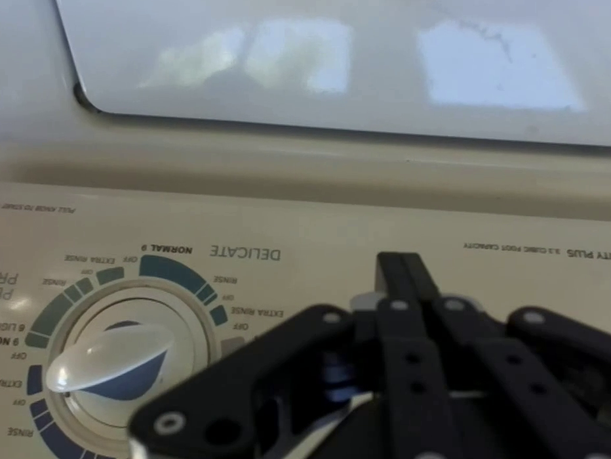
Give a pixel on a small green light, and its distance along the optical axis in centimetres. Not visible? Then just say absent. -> absent
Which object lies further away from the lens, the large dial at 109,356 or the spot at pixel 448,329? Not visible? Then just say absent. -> the large dial at 109,356
